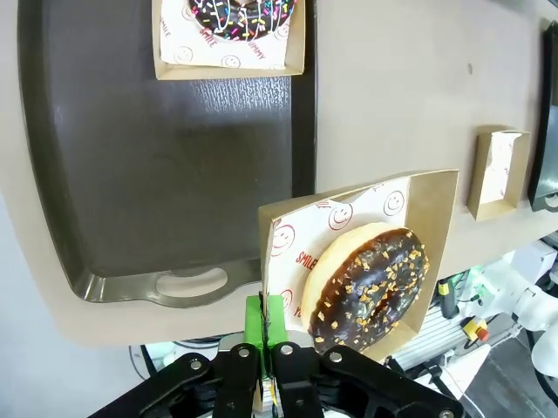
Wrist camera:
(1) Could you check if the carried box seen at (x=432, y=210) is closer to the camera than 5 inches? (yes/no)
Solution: No.
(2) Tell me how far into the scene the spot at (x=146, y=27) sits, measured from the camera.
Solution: Roughly 24.2 centimeters.
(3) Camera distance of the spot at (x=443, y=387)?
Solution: Roughly 80.7 centimeters.
